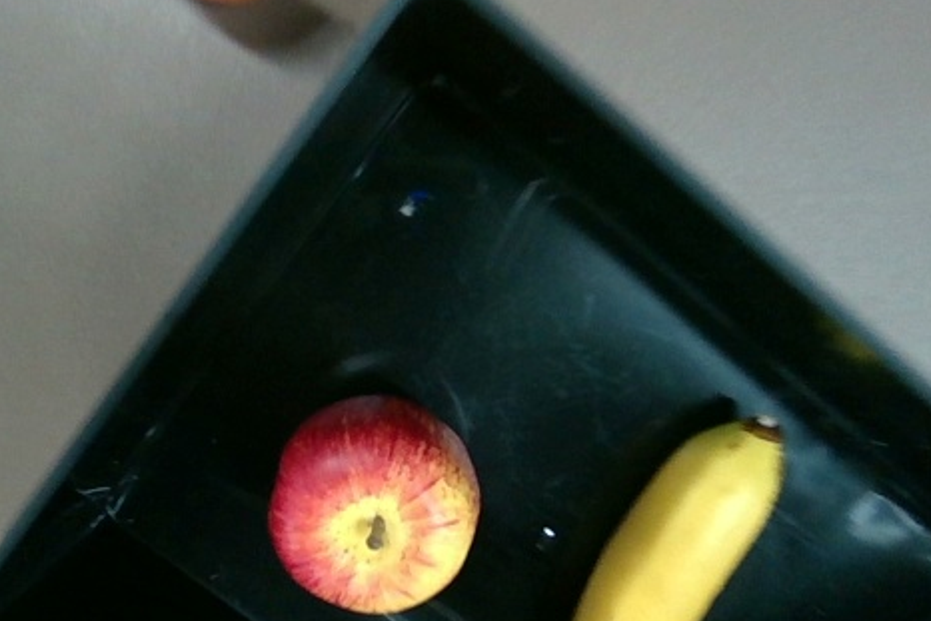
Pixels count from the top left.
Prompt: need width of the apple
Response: Looks like 67 millimetres.

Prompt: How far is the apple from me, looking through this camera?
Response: Estimated at 247 millimetres.

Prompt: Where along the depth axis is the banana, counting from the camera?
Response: Around 274 millimetres.

